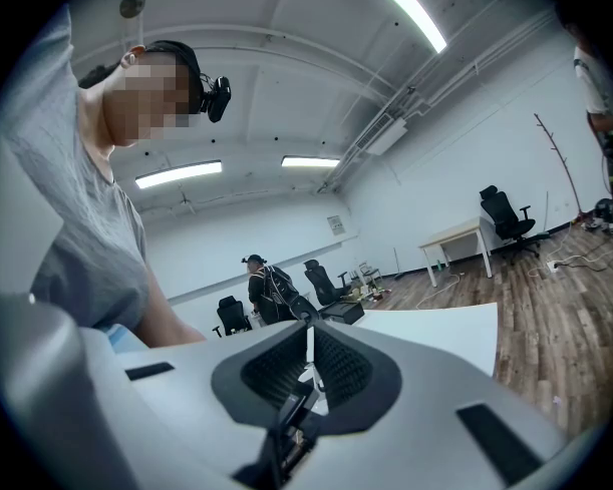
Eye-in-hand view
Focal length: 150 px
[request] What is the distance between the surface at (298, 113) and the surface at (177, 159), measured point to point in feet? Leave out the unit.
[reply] 6.8
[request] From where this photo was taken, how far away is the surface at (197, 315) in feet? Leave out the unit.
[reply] 7.8
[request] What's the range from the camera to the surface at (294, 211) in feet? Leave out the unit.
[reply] 12.4
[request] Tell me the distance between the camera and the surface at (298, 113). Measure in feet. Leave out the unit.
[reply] 6.7
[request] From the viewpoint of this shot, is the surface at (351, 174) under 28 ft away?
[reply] Yes
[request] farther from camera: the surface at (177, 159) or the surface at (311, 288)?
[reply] surface at (311, 288)
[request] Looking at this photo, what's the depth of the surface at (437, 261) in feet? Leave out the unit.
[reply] 8.7
